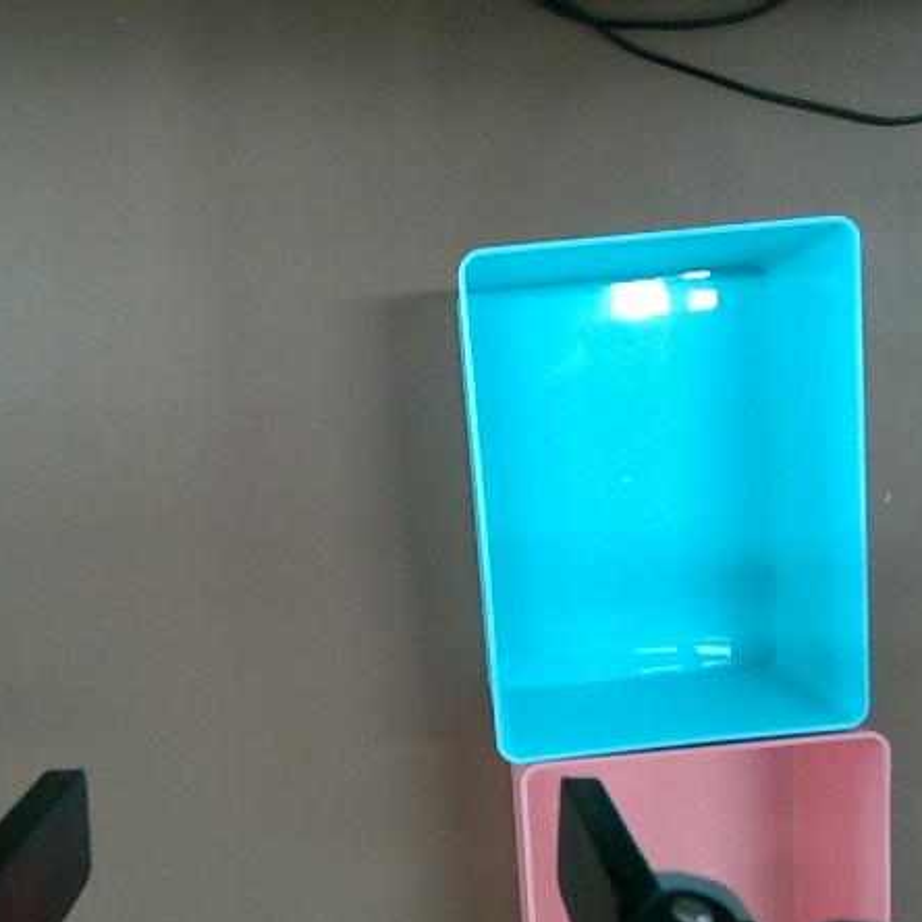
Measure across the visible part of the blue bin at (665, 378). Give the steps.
Real size ≈ 25.1 cm
Opposite edges: (476, 505), (861, 474)
Apparent size = √((861 − 476)² + (505 − 474)²) = 386 px
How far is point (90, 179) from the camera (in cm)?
56.9
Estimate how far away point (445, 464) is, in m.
0.593
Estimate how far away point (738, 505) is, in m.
0.599
